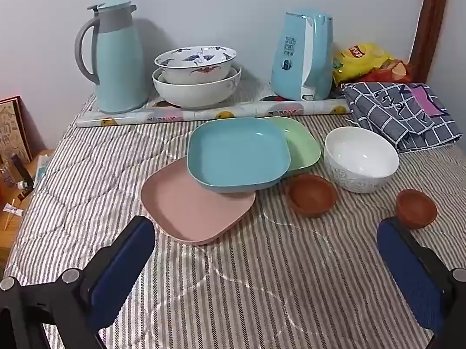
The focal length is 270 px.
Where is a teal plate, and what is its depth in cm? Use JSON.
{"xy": [233, 155], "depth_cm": 39.8}
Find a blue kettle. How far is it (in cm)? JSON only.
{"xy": [301, 71], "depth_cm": 55.3}
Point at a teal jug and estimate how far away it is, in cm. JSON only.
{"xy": [123, 89], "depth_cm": 50.5}
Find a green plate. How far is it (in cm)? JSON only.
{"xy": [305, 151], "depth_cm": 46.0}
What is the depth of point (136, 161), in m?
0.419
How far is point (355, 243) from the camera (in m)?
0.325
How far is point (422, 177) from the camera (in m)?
0.438
